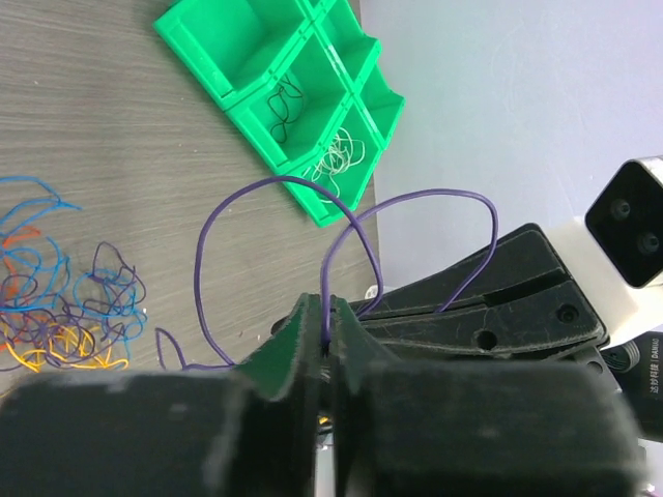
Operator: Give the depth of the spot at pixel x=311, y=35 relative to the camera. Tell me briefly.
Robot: The distance from the camera to the spot at pixel x=311, y=35 is 56.9 centimeters.
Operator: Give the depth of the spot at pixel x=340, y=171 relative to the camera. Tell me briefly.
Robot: The distance from the camera to the spot at pixel x=340, y=171 is 70.8 centimeters.
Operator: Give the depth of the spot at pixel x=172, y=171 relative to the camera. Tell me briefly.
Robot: The distance from the camera to the spot at pixel x=172, y=171 is 49.3 centimeters.
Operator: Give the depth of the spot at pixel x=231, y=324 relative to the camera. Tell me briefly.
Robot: The distance from the camera to the spot at pixel x=231, y=324 is 56.9 centimeters.
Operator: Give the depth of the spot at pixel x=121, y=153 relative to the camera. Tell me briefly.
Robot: The distance from the camera to the spot at pixel x=121, y=153 is 44.4 centimeters.
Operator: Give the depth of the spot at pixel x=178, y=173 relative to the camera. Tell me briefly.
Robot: The distance from the camera to the spot at pixel x=178, y=173 is 49.9 centimeters.
